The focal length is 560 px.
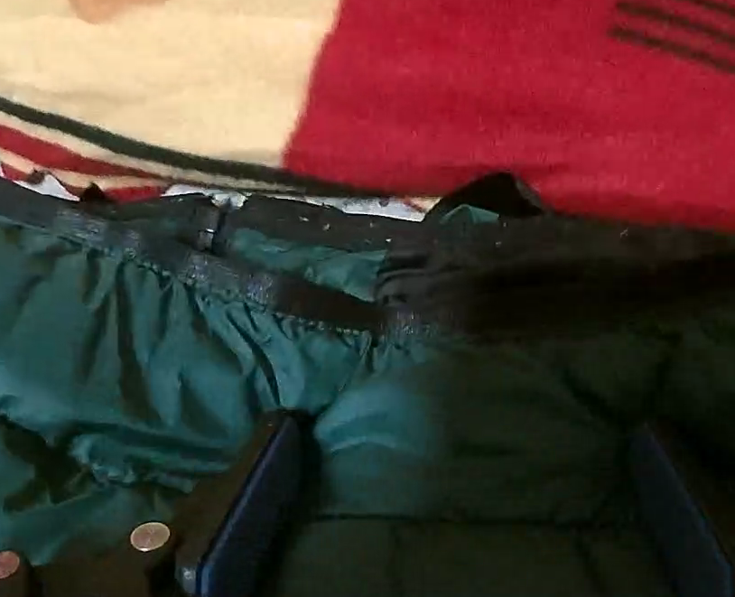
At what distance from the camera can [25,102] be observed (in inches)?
7.48

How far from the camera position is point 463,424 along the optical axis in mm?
113

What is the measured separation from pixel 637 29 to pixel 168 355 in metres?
0.148

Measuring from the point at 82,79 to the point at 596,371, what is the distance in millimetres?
195

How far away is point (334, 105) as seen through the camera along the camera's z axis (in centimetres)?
15.0

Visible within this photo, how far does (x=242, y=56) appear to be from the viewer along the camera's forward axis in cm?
15.4

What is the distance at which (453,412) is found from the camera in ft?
0.375

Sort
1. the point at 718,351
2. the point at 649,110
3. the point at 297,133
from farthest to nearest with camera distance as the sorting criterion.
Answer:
1. the point at 297,133
2. the point at 649,110
3. the point at 718,351

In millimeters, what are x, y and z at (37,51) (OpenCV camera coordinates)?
(-138, -96, 181)

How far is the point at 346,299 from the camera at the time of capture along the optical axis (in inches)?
5.12

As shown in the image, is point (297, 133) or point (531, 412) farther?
point (297, 133)

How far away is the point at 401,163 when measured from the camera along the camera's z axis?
15.0 cm

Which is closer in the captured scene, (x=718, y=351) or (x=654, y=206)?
(x=718, y=351)

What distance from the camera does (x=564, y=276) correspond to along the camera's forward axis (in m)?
0.121

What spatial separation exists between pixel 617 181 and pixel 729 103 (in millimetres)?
40

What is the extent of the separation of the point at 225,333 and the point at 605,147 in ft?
0.358

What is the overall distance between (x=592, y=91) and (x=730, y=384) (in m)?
0.082

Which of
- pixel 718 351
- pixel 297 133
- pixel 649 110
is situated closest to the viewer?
pixel 718 351

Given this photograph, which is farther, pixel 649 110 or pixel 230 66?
pixel 230 66

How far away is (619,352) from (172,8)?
6.57 inches

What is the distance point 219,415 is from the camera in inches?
5.19

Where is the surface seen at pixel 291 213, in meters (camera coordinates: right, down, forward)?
(-0.021, -0.023, 0.149)

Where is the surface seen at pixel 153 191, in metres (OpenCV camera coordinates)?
(-0.079, -0.038, 0.191)
